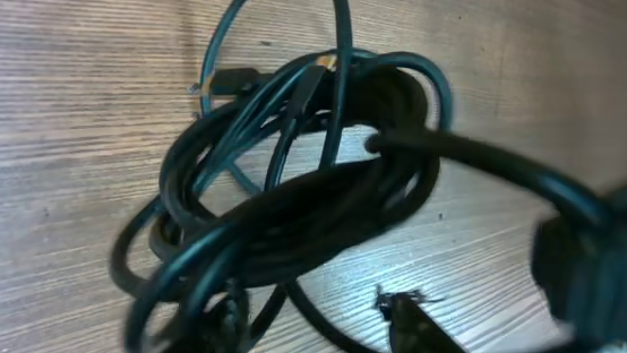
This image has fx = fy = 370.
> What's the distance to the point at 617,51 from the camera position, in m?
0.496
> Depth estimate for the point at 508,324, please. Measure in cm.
44.3
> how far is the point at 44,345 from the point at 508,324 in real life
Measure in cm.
46.7
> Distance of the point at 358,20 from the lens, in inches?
10.3
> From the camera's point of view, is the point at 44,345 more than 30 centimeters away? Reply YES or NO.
NO.
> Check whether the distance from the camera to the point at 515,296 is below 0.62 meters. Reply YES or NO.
YES.
